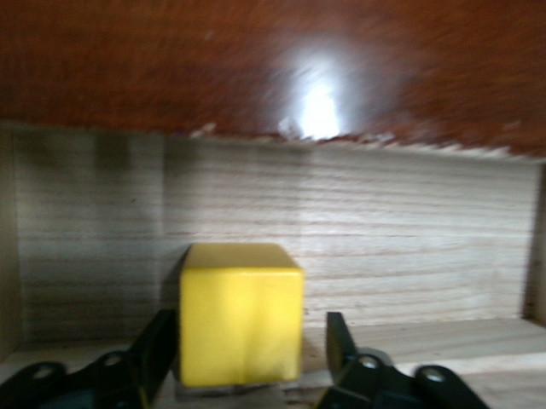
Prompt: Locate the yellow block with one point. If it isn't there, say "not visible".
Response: column 241, row 311

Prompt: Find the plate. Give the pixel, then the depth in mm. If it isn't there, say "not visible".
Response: not visible

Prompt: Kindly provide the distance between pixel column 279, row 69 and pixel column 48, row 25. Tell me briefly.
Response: About 56 millimeters apart.

